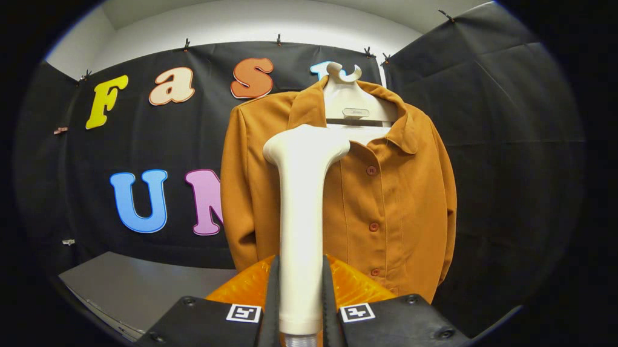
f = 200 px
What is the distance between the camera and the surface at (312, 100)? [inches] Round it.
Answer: 11 inches
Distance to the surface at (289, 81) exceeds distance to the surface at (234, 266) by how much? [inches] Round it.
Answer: 5 inches
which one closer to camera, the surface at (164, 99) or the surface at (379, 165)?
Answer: The surface at (379, 165)
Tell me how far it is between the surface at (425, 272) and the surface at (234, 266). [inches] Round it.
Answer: 30 inches
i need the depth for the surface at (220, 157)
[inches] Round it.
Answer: 30 inches
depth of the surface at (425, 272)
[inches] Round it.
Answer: 12 inches
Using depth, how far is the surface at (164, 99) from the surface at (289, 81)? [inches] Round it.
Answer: 24 inches
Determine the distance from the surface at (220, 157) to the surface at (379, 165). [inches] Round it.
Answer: 26 inches
